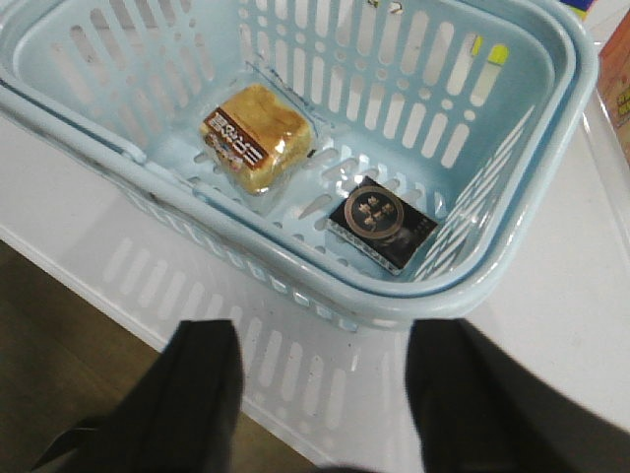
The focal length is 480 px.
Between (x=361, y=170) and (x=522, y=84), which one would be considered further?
(x=361, y=170)

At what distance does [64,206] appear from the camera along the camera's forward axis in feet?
1.421

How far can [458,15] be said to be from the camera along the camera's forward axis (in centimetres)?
31.2

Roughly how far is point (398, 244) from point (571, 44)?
6.95 inches

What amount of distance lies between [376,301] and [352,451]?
0.641ft

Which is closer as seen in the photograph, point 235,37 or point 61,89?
point 61,89

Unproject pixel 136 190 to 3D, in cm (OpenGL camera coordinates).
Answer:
(-8.7, 1.7, -24.0)

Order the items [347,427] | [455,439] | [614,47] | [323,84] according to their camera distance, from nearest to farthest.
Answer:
[455,439], [347,427], [323,84], [614,47]

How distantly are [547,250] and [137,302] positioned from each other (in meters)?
0.346

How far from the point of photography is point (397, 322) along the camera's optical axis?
8.13 inches

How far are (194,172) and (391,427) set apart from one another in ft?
0.881

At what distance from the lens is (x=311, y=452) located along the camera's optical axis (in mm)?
349

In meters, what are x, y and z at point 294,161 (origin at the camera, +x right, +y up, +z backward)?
(-0.015, 0.055, -0.417)

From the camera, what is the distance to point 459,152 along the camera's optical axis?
39.7 centimetres

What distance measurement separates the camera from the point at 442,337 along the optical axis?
0.107m

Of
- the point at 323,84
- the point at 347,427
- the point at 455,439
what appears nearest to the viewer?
the point at 455,439

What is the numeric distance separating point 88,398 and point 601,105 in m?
1.123

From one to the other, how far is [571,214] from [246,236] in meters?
0.337

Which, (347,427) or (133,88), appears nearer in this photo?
(347,427)

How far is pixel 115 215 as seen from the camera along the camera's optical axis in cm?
43.0

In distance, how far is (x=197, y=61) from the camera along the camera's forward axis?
1.420 feet

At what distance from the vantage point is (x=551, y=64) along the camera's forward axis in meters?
0.284

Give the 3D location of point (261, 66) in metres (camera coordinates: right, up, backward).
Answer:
(-0.047, 0.148, -0.454)
